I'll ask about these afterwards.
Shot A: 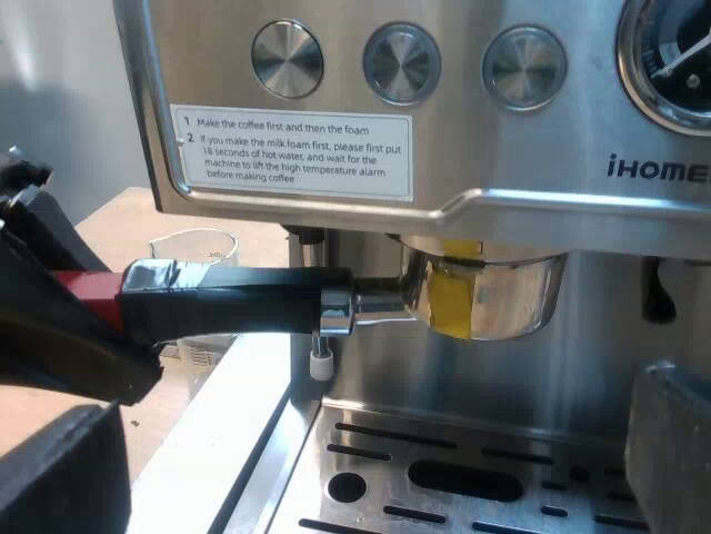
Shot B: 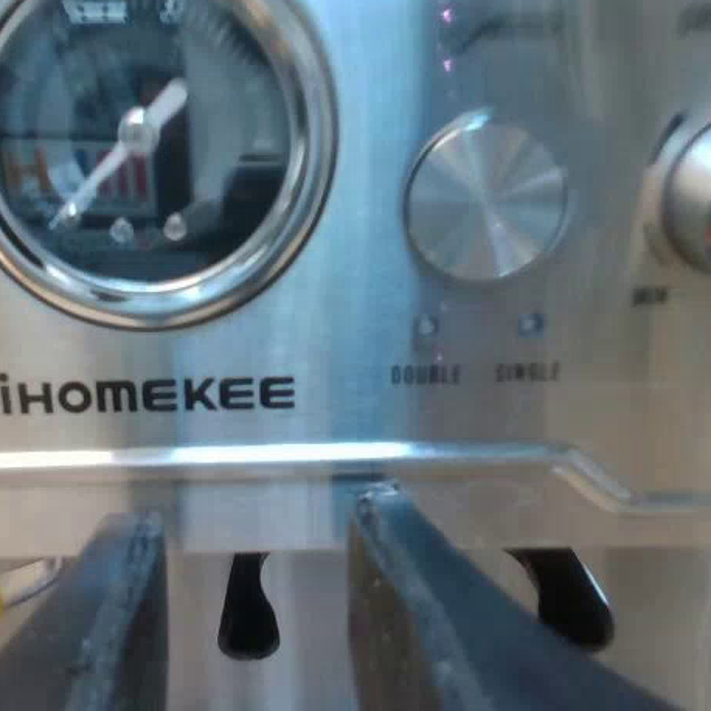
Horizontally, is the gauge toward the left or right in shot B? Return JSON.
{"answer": "left"}
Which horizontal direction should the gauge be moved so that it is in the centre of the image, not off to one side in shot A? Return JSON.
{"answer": "left"}
